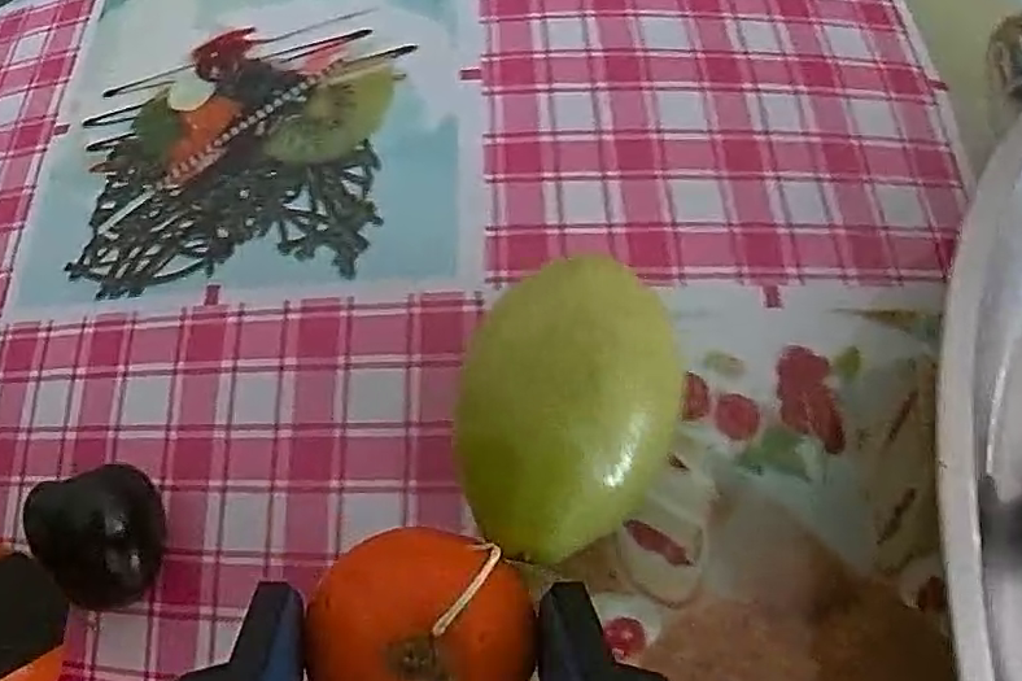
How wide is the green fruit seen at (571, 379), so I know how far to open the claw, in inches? It measures about 1.4 in.
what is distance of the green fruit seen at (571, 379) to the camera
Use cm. The camera is 12.1 cm from the green fruit seen at (571, 379).
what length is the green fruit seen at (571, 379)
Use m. I'd guess 0.052 m.
